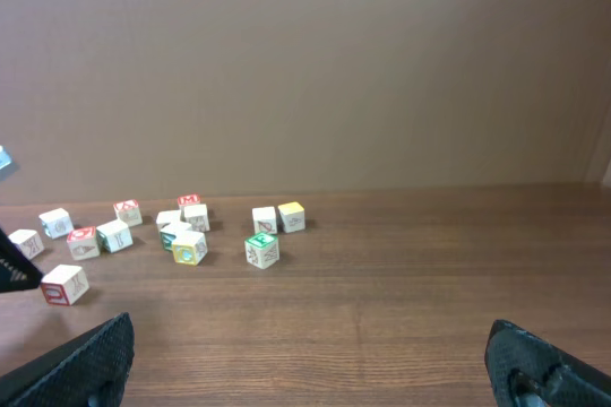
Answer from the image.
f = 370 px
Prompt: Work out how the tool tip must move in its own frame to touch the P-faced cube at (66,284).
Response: 25.6 centimeters left / 16.4 centimeters down / 23.6 centimeters forward

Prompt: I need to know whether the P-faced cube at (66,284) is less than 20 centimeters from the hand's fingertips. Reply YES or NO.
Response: NO

